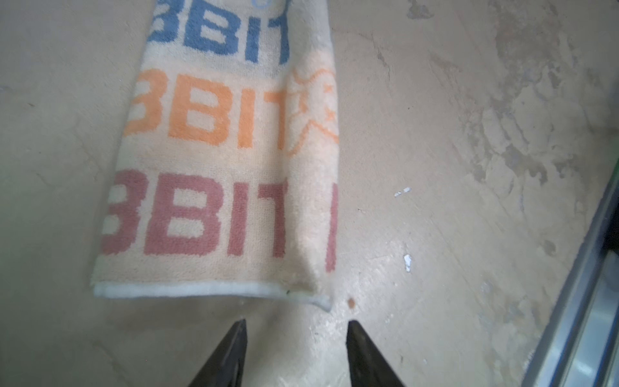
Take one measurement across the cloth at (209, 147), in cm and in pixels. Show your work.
Real size: about 12.8 cm
Opposite edges: (121, 143), (338, 155)
Apparent size = sqrt((338 - 121)^2 + (155 - 143)^2) = 217 px
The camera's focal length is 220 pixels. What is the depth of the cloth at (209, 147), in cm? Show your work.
Depth = focal length * real size / apparent size = 220 * 12.8 / 217 = 13.0 cm
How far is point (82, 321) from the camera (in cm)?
11.9
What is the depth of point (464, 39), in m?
0.23
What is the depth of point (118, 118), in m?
0.15
